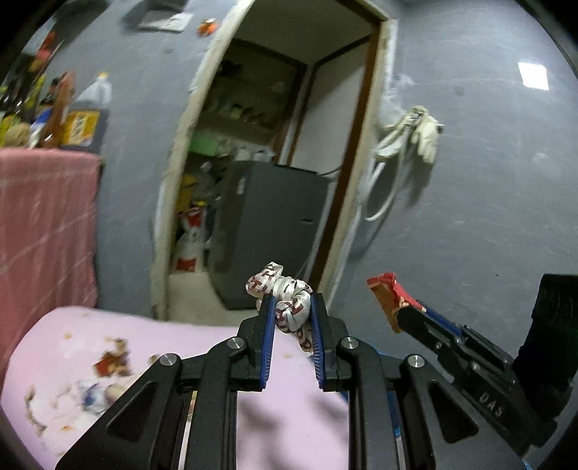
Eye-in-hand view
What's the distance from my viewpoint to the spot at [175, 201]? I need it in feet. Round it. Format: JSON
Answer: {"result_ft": 2}
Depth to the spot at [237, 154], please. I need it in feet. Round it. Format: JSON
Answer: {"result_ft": 6}
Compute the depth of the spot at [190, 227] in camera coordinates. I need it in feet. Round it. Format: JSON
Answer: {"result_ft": 5}
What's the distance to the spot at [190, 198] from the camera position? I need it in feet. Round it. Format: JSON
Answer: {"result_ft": 5}
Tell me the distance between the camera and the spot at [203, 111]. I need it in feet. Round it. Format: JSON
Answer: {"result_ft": 5}
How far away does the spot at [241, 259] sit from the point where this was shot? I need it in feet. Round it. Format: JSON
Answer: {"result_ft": 4}
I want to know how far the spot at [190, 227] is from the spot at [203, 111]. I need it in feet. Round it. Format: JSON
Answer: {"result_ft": 3}
